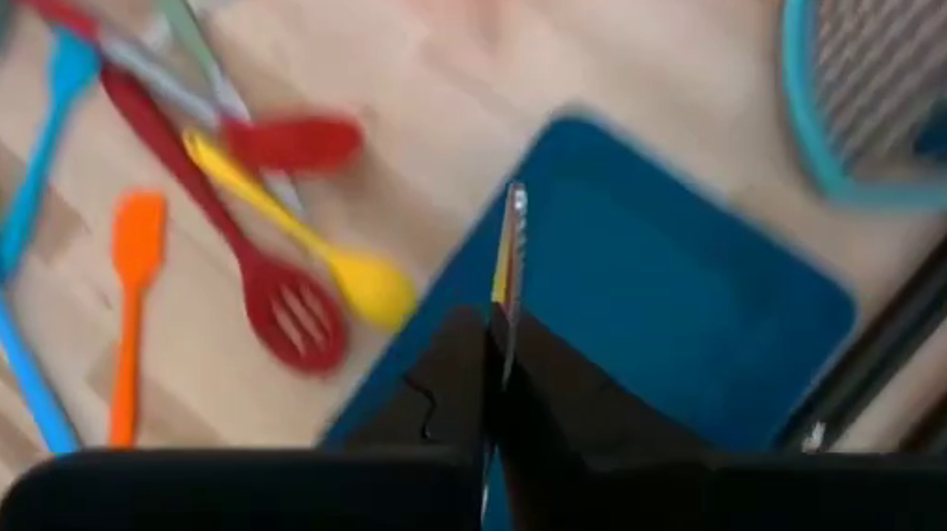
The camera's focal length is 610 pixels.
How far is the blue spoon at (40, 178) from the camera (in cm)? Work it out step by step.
Physical span: about 17.9 cm
Opposite edges: (13, 273), (81, 40)
Span in the image = sqrt((81 - 13)^2 + (273 - 40)^2) = 243 px
Distance = focal length * physical span / span in the image = 610 * 17.9 / 243 = 44.9 cm
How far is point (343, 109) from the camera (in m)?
0.41
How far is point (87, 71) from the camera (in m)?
0.44
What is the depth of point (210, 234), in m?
0.42
